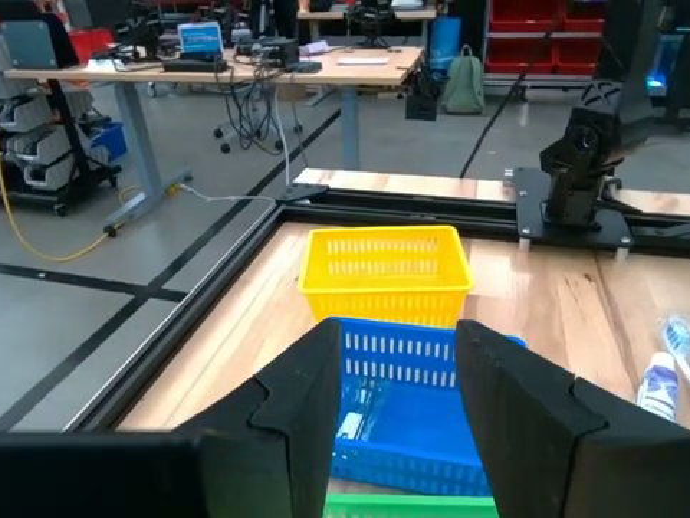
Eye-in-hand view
the toothbrush offset left or right of the jaws (mm; positive means left): -264
remaining stroke from the gripper tips to the toothbrush (mm): 262
